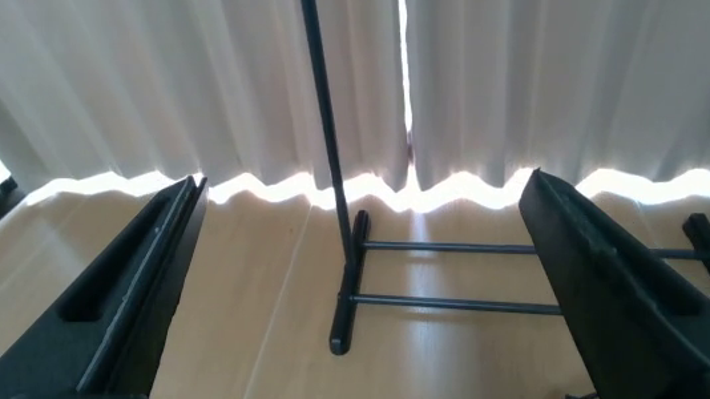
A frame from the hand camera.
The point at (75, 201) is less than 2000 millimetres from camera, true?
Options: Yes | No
Yes
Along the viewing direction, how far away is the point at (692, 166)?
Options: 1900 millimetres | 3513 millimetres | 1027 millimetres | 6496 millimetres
1027 millimetres
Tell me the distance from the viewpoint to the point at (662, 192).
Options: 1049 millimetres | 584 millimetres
1049 millimetres
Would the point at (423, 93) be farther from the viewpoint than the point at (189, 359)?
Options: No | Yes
Yes
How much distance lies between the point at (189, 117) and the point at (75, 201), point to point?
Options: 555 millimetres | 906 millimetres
555 millimetres
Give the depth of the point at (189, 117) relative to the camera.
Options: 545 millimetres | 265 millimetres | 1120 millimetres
1120 millimetres
